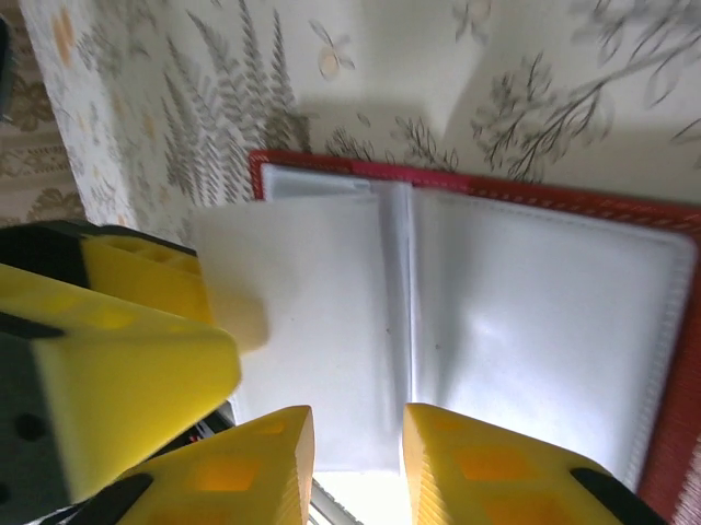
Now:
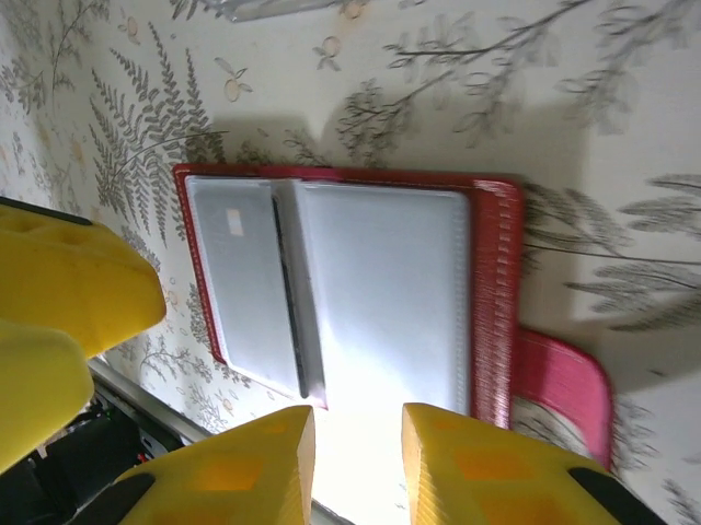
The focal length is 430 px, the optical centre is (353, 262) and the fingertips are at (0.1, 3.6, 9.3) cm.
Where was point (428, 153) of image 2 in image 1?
[620, 168]
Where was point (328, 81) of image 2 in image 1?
[466, 56]
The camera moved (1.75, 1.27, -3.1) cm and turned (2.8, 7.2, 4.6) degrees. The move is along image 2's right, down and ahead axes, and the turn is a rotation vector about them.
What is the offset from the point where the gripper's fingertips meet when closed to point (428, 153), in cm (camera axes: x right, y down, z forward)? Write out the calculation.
Same point in image 1: (620, 168)
Lens distortion: small
With the camera's turn undone = (620, 168) rotated by (-2.8, -7.2, -4.6) degrees = (541, 178)
Shift in x = 541 − 428 = 113 px
Pixels from centre = 541 − 353 = 188 px
Depth = (focal length × move right − pixels from centre × move ahead) ÷ shift = (430 × 1.75 − 188 × (-3.1)) ÷ 113 = (752.5 − (-582.8)) ÷ 113 = 1335.3 ÷ 113 = 11.8 cm
Right of the camera = (x − centre x) × depth ÷ focal length = (428 − 353) × 11.8 ÷ 430 = 2.1 cm
Down from the camera = (y − centre y) × depth ÷ focal length = (153 − 262) × 11.8 ÷ 430 = -3.0 cm
Offset = (right, down, depth) − fingertips = (2.1, -3.0, 11.8) − (0.1, 3.6, 9.3) = (2.0, -6.6, 2.5) cm
If I closed now, would that point be between the fingertips? no
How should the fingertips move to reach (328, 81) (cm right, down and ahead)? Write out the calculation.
Same point in image 1: (466, 56)
Lens distortion: small
With the camera's turn undone = (466, 56) rotated by (-2.8, -7.2, -4.6) degrees = (393, 80)
Shift in x = 393 − 328 = 65 px
Pixels from centre = 393 − 353 = 40 px
Depth = (focal length × move right − pixels from centre × move ahead) ÷ shift = (430 × 1.75 − 40 × (-3.1)) ÷ 65 = (752.5 − (-124)) ÷ 65 = 876.5 ÷ 65 = 13.5 cm
Right of the camera = (x − centre x) × depth ÷ focal length = (328 − 353) × 13.5 ÷ 430 = -0.8 cm
Down from the camera = (y − centre y) × depth ÷ focal length = (81 − 262) × 13.5 ÷ 430 = -5.7 cm
Offset = (right, down, depth) − fingertips = (-0.8, -5.7, 13.5) − (0.1, 3.6, 9.3) = (-0.9, -9.3, 4.2) cm
If I closed now, would that point be between the fingertips? no
